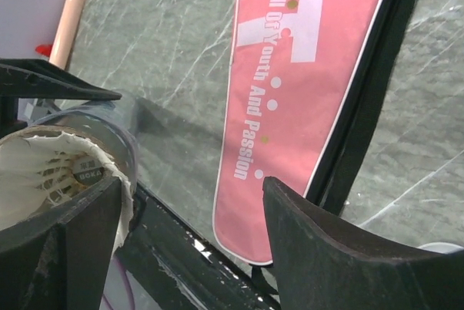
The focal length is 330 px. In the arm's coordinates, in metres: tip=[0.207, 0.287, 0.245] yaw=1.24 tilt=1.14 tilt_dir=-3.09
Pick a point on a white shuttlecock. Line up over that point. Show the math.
White shuttlecock: at (40, 176)
Going straight down, the gripper lands at: (348, 183)
Offset right in the image ≈ -0.055 m
Offset up in the image ≈ 0.002 m
Image right, in the arm's axes = (cos(yaw), sin(yaw)) = (cos(1.24), sin(1.24)) = (0.325, 0.946)
Image up, in the arm's axes = (-sin(yaw), cos(yaw)) = (-0.946, 0.325)
Move = offset right × image right + offset up × image up = -0.055 × (0.325, 0.946) + 0.002 × (-0.946, 0.325) = (-0.020, -0.051) m
Target = tip + move = (0.207, 0.287) + (-0.020, -0.051) = (0.187, 0.236) m
Distance to move = √((-0.020)² + (-0.051)²) = 0.055 m
Already lined up (within 0.02 m)? 0.055 ≥ 0.02, so no
